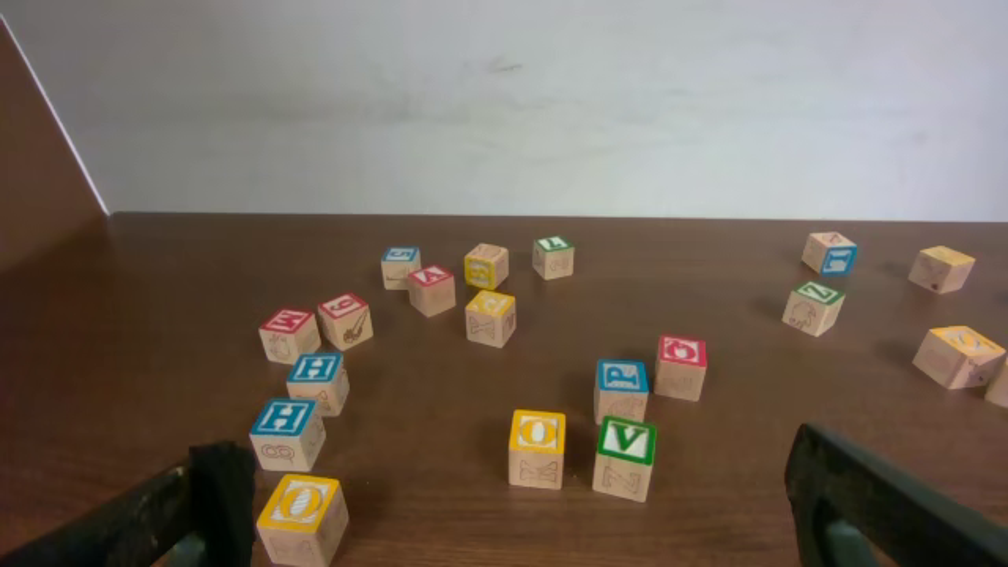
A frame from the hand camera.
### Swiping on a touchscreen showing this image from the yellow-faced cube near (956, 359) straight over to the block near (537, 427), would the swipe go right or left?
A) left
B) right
A

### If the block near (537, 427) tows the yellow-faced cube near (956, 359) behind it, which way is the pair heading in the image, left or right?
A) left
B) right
A

